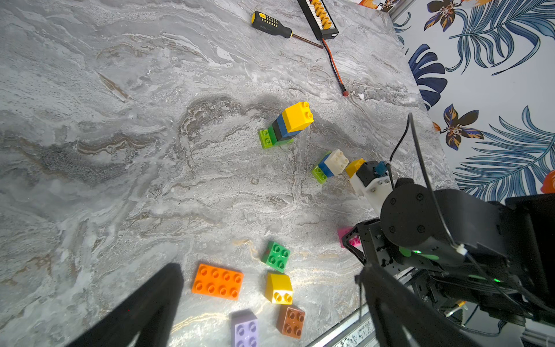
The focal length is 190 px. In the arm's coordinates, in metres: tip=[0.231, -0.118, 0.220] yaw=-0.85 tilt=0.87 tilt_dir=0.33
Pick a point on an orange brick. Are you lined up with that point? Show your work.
Orange brick: pixel (218, 282)
Spot straight below the gripper: (212, 247)
Gap right in the image ≈ 0.010 m
Gap up in the image ≈ -0.040 m
Image right, in the arm's axes = (cos(yaw), sin(yaw)) = (cos(-0.85), sin(-0.85)) = (0.660, -0.751)
Image up, in the arm's axes = (-sin(yaw), cos(yaw)) = (0.751, 0.660)
Move = gap right × image right + gap up × image up = 0.010 × (0.660, -0.751) + (-0.040) × (0.751, 0.660) = (-0.023, -0.034) m
Target = tip + move = (0.231, -0.118) + (-0.023, -0.034) = (0.208, -0.152) m
Length of the move = √((-0.023)² + (-0.034)²) = 0.041 m
Lined up (within 0.02 m)? 0.041 ≥ 0.02, so no
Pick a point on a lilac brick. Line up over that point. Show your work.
Lilac brick: pixel (243, 322)
Spot straight below the gripper: (212, 247)
Gap right in the image ≈ 0.045 m
Gap up in the image ≈ -0.086 m
Image right, in the arm's axes = (cos(yaw), sin(yaw)) = (cos(-0.85), sin(-0.85)) = (0.660, -0.751)
Image up, in the arm's axes = (-sin(yaw), cos(yaw)) = (0.751, 0.660)
Move = gap right × image right + gap up × image up = 0.045 × (0.660, -0.751) + (-0.086) × (0.751, 0.660) = (-0.035, -0.091) m
Target = tip + move = (0.231, -0.118) + (-0.035, -0.091) = (0.196, -0.209) m
Length of the move = √((-0.035)² + (-0.091)²) = 0.097 m
Lined up to begin with (within 0.02 m)? 0.097 ≥ 0.02, so no
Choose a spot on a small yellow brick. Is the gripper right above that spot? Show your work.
Small yellow brick: pixel (297, 114)
Spot straight below the gripper: (212, 247)
Gap right in the image ≈ 0.094 m
Gap up in the image ≈ 0.173 m
Image right, in the arm's axes = (cos(yaw), sin(yaw)) = (cos(-0.85), sin(-0.85)) = (0.660, -0.751)
Image up, in the arm's axes = (-sin(yaw), cos(yaw)) = (0.751, 0.660)
Move = gap right × image right + gap up × image up = 0.094 × (0.660, -0.751) + 0.173 × (0.751, 0.660) = (0.192, 0.044) m
Target = tip + move = (0.231, -0.118) + (0.192, 0.044) = (0.423, -0.074) m
Length of the move = √(0.192² + 0.044²) = 0.197 m
Lined up (within 0.02 m)? 0.197 ≥ 0.02, so no
